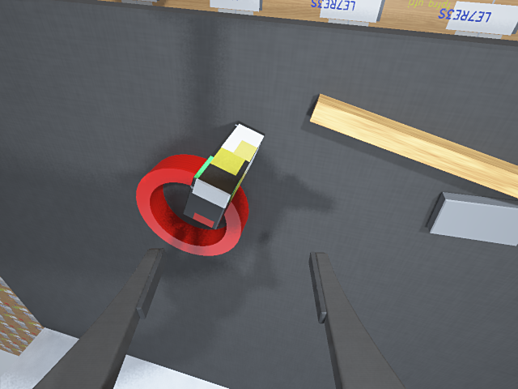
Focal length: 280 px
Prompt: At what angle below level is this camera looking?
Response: Around 50°.

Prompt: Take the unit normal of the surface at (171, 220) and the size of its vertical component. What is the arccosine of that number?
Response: Around 90°.

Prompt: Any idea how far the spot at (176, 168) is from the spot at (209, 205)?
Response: Around 8 centimetres.

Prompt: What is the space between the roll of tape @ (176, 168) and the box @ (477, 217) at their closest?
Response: Around 15 centimetres.

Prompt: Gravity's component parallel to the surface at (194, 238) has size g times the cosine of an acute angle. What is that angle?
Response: Around 0°.

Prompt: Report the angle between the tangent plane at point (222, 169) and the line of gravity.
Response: Around 0°.

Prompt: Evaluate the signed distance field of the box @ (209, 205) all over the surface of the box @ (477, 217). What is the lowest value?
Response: Around 14 centimetres.

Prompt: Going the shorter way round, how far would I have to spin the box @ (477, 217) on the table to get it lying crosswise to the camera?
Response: Around 1°.

